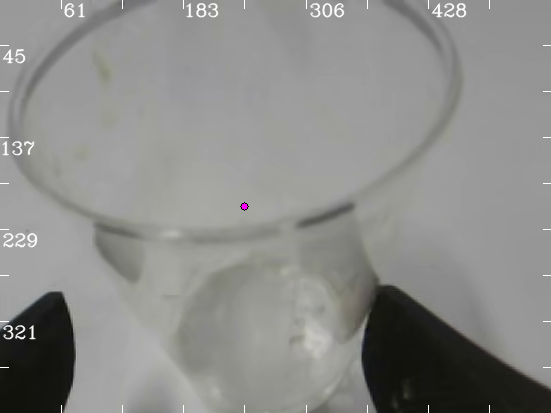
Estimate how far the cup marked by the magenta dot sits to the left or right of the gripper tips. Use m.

Right 0.010 m.

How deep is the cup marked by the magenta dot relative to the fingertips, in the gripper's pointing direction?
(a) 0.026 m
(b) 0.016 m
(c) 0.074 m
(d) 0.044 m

c

